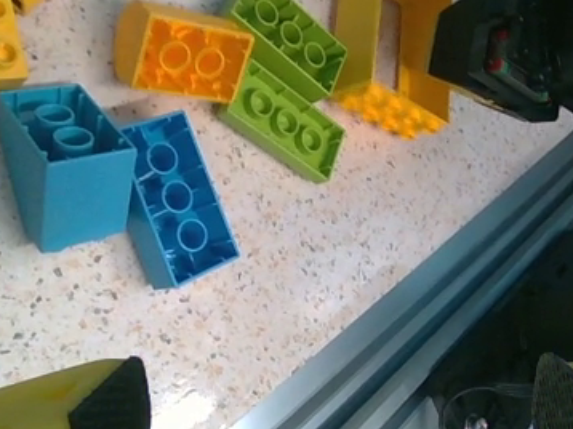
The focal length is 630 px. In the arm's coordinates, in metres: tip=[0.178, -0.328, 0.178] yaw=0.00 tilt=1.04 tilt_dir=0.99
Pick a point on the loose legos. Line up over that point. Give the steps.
Loose legos: pixel (183, 199)
Spot straight below the gripper: (13, 381)
Gap right in the picture ≈ 0.046 m
Gap up in the picture ≈ 0.069 m
Picture right, in the arm's axes = (cos(yaw), sin(yaw)) = (cos(0.00), sin(0.00)) = (1.000, 0.000)
Picture up, in the arm's axes = (-sin(yaw), cos(yaw)) = (0.000, 1.000)
Move = gap right × picture right + gap up × picture up = 0.046 × (1.000, 0.000) + 0.069 × (0.000, 1.000) = (0.046, 0.069) m
New position = tip + move = (0.178, -0.328) + (0.046, 0.069) = (0.224, -0.259) m
Length of the move = √(0.046² + 0.069²) = 0.083 m
Lined up before the move (within 0.02 m)? 0.083 ≥ 0.02, so no
